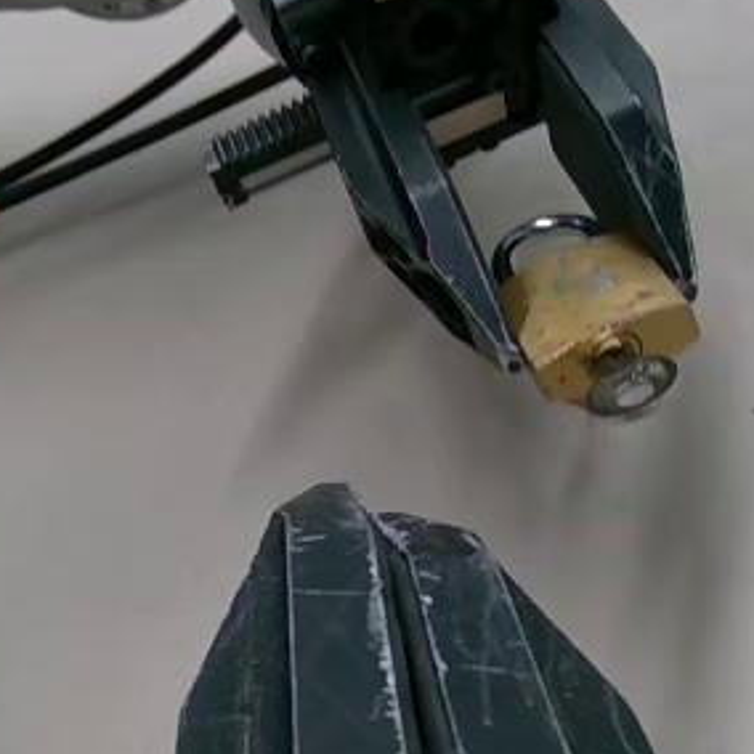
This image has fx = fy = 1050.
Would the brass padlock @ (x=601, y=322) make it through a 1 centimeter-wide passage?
No
